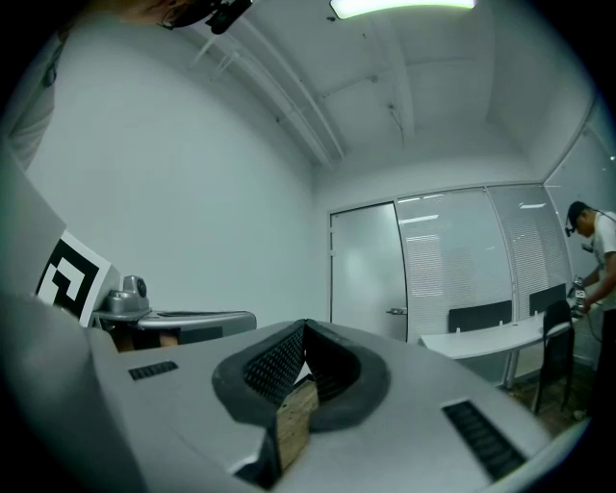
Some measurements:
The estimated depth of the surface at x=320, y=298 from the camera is 182.3 cm.
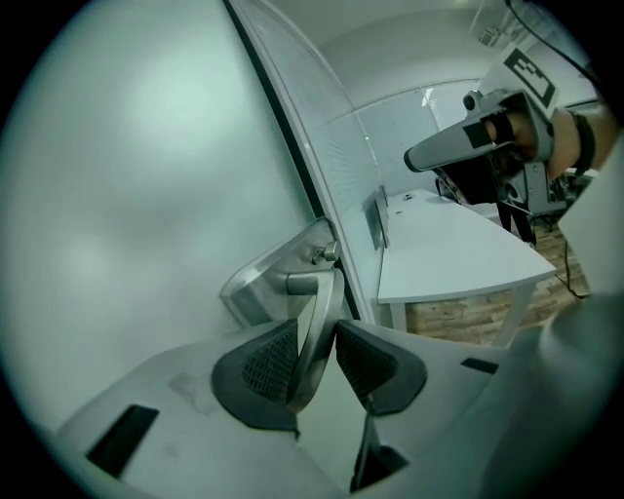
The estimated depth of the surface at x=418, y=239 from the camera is 64.0 cm.
